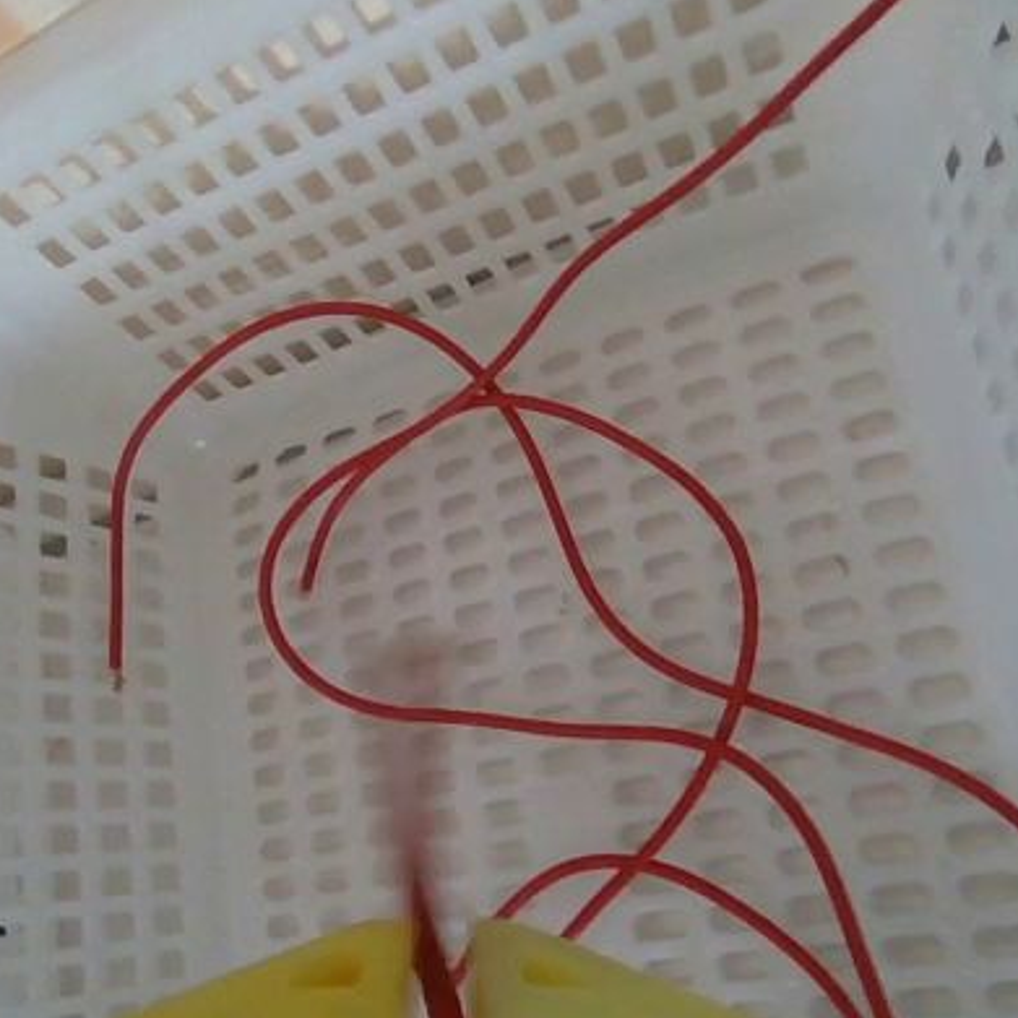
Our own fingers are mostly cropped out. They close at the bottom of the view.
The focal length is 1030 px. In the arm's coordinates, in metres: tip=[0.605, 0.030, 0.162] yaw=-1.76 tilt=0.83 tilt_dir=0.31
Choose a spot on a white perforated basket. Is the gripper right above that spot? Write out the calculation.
White perforated basket: pixel (946, 337)
Where the gripper would land: (734, 908)
Offset right in the image: about 0.050 m
Offset up in the image: about 0.111 m
Image right, in the arm's axes = (cos(yaw), sin(yaw)) = (cos(-1.76), sin(-1.76)) = (-0.188, -0.982)
Image up, in the arm's axes = (-sin(yaw), cos(yaw)) = (0.982, -0.188)
Move = offset right * image right + offset up * image up = 0.050 * (-0.188, -0.982) + 0.111 * (0.982, -0.188) = (0.100, -0.070) m
Goal = tip + move = (0.605, 0.030) + (0.100, -0.070) = (0.705, -0.040) m
Distance to move = sqrt(0.100^2 + (-0.070)^2) = 0.122 m
Lined up (within 0.02 m)? 0.122 >= 0.02, so no
